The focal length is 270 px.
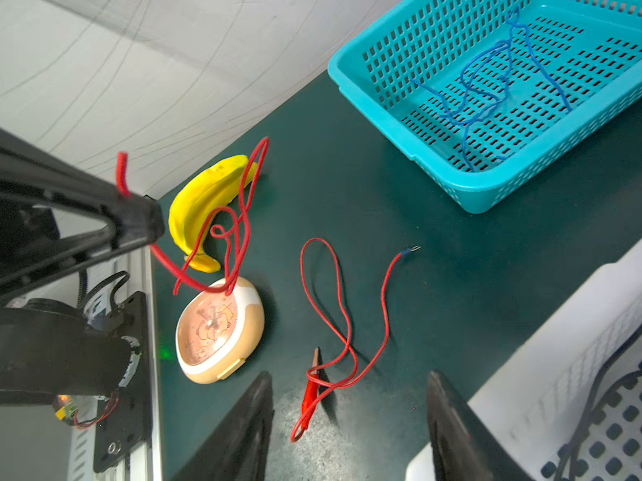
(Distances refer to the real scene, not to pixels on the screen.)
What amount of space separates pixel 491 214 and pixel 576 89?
17.8 centimetres

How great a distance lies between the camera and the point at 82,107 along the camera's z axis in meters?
0.46

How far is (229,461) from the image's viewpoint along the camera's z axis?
0.07 meters

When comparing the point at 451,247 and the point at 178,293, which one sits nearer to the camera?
the point at 451,247

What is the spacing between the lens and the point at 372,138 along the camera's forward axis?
384mm

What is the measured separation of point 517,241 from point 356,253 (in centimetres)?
16.2

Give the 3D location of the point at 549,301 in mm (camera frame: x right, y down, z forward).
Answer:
(192, 48, 210)

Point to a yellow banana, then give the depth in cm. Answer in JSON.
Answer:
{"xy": [204, 195], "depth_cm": 42.0}

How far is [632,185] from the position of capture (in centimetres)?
21.5

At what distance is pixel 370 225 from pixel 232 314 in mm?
185

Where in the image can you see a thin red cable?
(383, 308)

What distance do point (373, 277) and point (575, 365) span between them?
18.2 centimetres

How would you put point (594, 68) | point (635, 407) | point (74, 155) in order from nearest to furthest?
point (635, 407), point (594, 68), point (74, 155)

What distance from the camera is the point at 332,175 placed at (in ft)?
1.27

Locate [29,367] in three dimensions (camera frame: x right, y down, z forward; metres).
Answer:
(-0.263, 0.107, 0.279)

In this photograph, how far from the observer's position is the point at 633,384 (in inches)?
6.47

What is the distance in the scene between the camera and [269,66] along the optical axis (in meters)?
0.52

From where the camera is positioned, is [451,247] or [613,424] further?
[451,247]

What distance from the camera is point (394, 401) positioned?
0.23 meters
